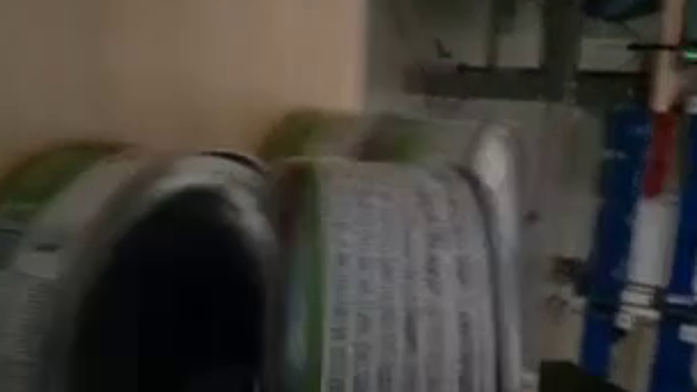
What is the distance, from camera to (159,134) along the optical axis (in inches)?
7.01

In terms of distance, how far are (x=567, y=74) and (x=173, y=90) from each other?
2.327m

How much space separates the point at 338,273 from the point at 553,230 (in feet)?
14.947

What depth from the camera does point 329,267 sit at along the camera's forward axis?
0.101 m

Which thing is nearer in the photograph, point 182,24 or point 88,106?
point 88,106

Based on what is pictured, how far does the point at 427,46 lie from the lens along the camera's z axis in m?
2.541

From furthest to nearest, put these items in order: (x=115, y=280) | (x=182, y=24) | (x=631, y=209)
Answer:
(x=631, y=209) > (x=182, y=24) > (x=115, y=280)

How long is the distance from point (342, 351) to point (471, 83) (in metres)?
2.618

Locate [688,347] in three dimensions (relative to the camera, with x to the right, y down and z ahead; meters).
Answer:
(1.951, 0.872, 4.258)

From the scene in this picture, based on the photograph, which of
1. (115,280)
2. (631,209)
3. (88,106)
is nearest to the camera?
(115,280)

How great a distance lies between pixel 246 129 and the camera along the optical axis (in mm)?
211

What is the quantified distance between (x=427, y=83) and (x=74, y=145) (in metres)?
2.473

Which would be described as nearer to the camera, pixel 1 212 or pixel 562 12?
pixel 1 212

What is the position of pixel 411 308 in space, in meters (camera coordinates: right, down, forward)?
(0.008, 0.015, 0.100)

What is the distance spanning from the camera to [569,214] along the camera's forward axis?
14.567ft

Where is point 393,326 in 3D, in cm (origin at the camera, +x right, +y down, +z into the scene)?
(0.6, 1.7, 9.8)

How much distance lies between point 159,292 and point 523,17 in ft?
9.937

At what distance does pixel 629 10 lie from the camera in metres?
2.488

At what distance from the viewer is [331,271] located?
10.0 centimetres

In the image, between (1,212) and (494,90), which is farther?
(494,90)

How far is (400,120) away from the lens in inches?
8.65

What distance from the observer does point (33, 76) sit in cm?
14.3

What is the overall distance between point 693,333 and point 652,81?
8.255 feet
